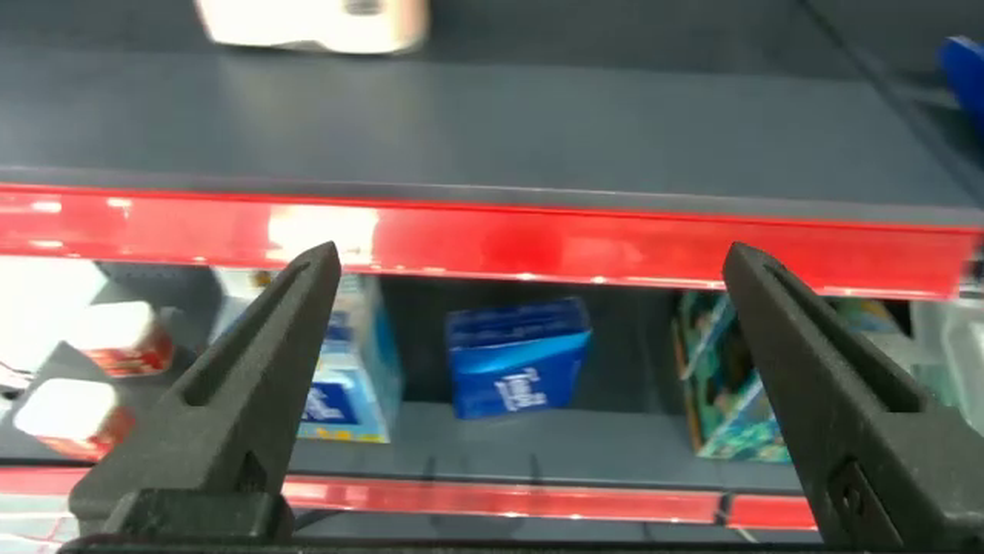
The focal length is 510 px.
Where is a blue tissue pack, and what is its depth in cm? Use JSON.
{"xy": [517, 345], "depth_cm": 52.1}
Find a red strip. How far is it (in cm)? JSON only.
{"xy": [760, 513], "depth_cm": 58.2}
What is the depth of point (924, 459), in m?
0.07
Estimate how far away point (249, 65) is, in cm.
35.0
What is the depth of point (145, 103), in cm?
31.7
